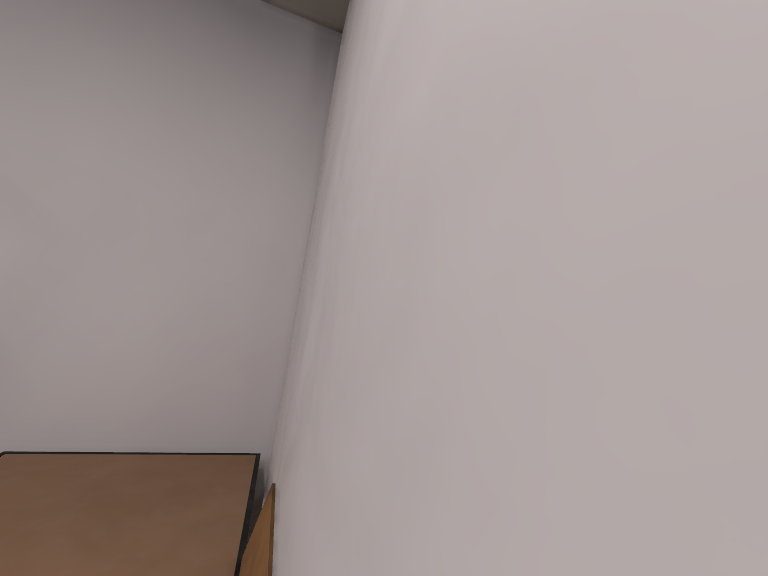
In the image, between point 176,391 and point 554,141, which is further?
point 176,391

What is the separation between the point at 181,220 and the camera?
3.974ft

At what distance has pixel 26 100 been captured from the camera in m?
1.085

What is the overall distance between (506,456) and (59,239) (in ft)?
5.132

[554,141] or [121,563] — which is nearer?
[554,141]

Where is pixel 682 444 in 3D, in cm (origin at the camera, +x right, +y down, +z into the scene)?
(3.9, 2.0, 4.1)

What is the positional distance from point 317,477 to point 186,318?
3.830ft

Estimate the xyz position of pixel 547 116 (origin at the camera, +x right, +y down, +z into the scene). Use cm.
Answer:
(3.9, -4.1, 7.4)

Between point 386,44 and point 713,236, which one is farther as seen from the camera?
point 386,44

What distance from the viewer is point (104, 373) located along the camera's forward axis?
1112 millimetres

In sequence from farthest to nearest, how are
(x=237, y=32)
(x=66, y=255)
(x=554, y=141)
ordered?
(x=237, y=32)
(x=66, y=255)
(x=554, y=141)

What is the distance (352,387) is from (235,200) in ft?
4.233

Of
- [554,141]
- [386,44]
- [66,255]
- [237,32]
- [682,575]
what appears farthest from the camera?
[237,32]

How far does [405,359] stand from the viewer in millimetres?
131

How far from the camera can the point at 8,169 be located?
3.480ft

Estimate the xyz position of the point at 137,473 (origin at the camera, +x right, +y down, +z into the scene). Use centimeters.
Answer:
(-75.3, 56.6, 95.3)

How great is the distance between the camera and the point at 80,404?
3.567ft

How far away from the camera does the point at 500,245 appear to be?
83 millimetres

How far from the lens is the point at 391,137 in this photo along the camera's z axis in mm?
217

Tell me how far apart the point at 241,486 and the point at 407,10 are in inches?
46.77

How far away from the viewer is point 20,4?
109.4 cm

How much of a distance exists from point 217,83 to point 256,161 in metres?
0.341

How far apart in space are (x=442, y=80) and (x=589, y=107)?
10.0 cm
